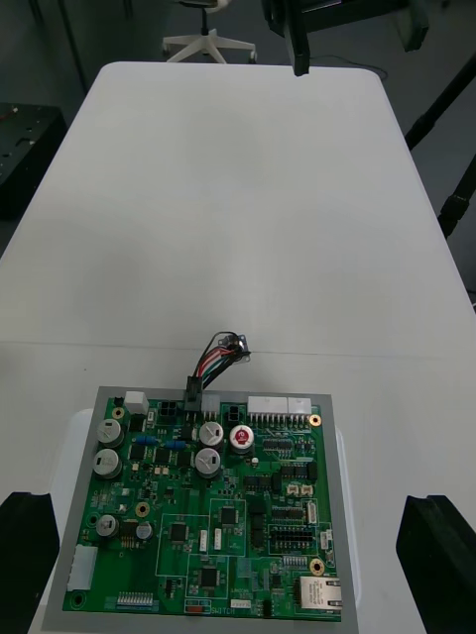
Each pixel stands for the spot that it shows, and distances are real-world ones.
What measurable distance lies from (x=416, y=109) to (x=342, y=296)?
7.895ft

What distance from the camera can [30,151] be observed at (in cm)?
178.7

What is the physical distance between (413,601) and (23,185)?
2024mm

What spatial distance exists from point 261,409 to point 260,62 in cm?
312.5

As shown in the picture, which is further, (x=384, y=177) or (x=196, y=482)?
(x=384, y=177)

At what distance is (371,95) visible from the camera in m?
0.964

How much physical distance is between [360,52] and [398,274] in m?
3.044

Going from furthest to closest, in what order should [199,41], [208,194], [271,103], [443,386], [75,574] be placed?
[199,41], [271,103], [208,194], [443,386], [75,574]

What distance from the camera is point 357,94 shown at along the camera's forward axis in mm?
966

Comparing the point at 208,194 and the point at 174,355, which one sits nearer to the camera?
the point at 174,355

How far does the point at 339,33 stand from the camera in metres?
3.088

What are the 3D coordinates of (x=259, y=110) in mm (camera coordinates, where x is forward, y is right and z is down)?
(912, 63, -490)

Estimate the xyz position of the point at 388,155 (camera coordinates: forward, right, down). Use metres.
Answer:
(0.811, 0.326, -0.343)

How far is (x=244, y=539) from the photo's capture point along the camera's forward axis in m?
0.262

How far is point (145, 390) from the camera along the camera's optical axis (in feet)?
1.063

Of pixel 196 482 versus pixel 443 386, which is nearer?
pixel 196 482

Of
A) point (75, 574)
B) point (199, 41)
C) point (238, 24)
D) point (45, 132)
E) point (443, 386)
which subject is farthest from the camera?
point (238, 24)

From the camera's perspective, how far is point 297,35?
0.992 ft

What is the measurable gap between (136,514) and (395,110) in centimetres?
276.4

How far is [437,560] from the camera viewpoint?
3.22 inches

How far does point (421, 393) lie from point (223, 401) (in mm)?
308

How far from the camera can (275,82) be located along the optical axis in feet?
3.279

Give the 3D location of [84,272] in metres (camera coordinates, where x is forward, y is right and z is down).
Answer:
(0.612, -0.232, -0.071)
